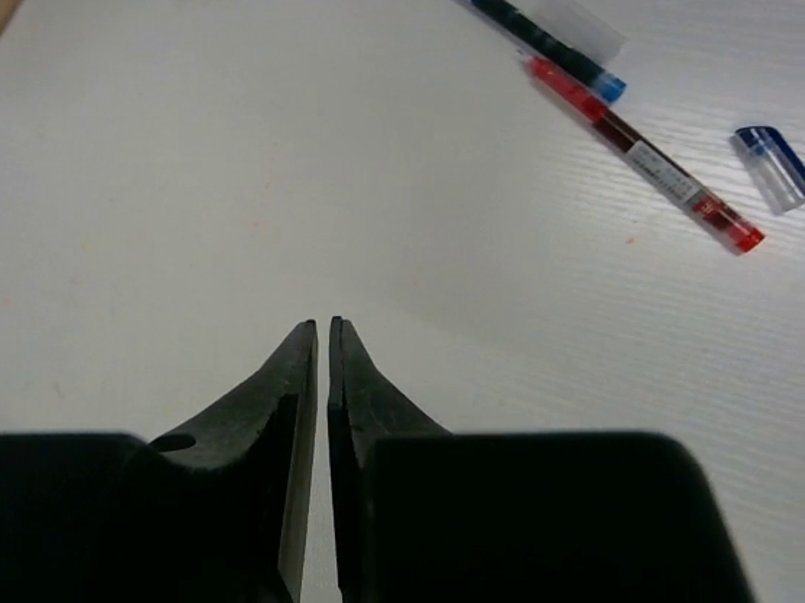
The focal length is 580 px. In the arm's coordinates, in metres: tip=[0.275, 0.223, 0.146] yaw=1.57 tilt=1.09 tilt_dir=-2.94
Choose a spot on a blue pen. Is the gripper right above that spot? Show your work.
Blue pen: at (493, 7)
Spot straight below the gripper: (431, 343)
Error right in the image: about 0.039 m
Error up in the image: about 0.147 m
Image right, in the arm's axes = (cos(yaw), sin(yaw)) = (cos(1.57), sin(1.57)) = (0.001, 1.000)
Image up, in the arm's axes = (-sin(yaw), cos(yaw)) = (-1.000, 0.001)
Move = error right * image right + error up * image up = 0.039 * (0.001, 1.000) + 0.147 * (-1.000, 0.001) = (-0.147, 0.039) m
New position = tip + move = (0.275, 0.223) + (-0.147, 0.039) = (0.128, 0.262) m
Distance to move = sqrt((-0.147)^2 + 0.039^2) = 0.152 m
Lined up (within 0.02 m)? 0.152 >= 0.02, so no
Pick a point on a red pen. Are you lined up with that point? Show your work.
Red pen: at (665, 174)
Spot straight below the gripper: (431, 343)
Error right in the image: about 0.100 m
Error up in the image: about 0.064 m
Image right, in the arm's axes = (cos(yaw), sin(yaw)) = (cos(1.57), sin(1.57)) = (0.001, 1.000)
Image up, in the arm's axes = (-sin(yaw), cos(yaw)) = (-1.000, 0.001)
Move = error right * image right + error up * image up = 0.100 * (0.001, 1.000) + 0.064 * (-1.000, 0.001) = (-0.064, 0.100) m
New position = tip + move = (0.275, 0.223) + (-0.064, 0.100) = (0.211, 0.323) m
Distance to move = sqrt((-0.064)^2 + 0.100^2) = 0.119 m
Lined up (within 0.02 m)? 0.119 >= 0.02, so no
